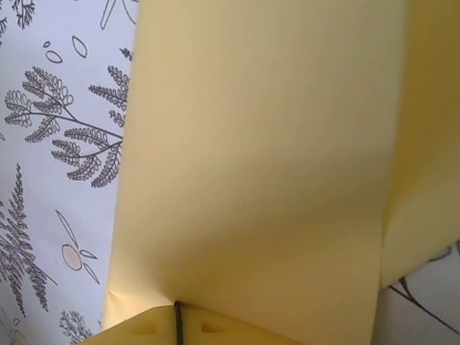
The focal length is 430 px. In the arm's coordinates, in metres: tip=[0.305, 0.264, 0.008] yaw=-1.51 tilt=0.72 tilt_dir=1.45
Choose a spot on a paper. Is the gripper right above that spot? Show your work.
Paper: at (261, 117)
Where the gripper would land: (184, 323)
Error right in the image ≈ 0.018 m
Error up in the image ≈ 0.049 m
Image right, in the arm's axes = (cos(yaw), sin(yaw)) = (cos(-1.51), sin(-1.51)) = (0.061, -0.998)
Image up, in the arm's axes = (-sin(yaw), cos(yaw)) = (0.998, 0.061)
Move = error right × image right + error up × image up = 0.018 × (0.061, -0.998) + 0.049 × (0.998, 0.061) = (0.050, -0.015) m
Target = tip + move = (0.305, 0.264) + (0.050, -0.015) = (0.355, 0.249) m
Distance to move = √(0.050² + (-0.015)²) = 0.052 m
Lined up (within 0.02 m)? 0.052 ≥ 0.02, so no
